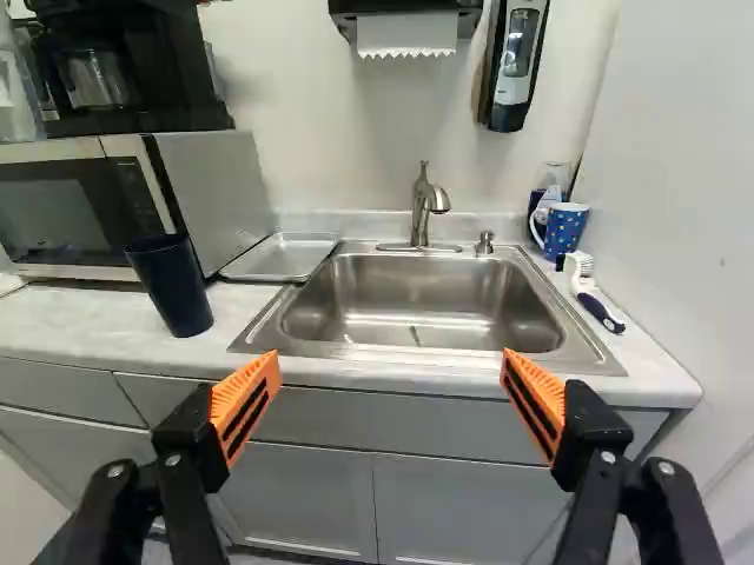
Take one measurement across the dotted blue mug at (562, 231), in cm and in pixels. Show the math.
Real size ≈ 7.9 cm
Endpoints: (547, 229), (581, 235)
Apparent size = √((581 − 547)² + (235 − 229)²) = 35 px
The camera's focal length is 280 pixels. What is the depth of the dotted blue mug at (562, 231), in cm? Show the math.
Distance = focal length × real size ÷ apparent size = 280 × 7.9 ÷ 35 = 63.2 cm
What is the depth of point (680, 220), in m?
0.404
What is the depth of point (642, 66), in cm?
48.3
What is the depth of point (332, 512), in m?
0.607
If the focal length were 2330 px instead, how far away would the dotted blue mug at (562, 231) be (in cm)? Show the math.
Distance = focal length × real size ÷ apparent size = 2330 × 7.9 ÷ 35 = 525.9 cm
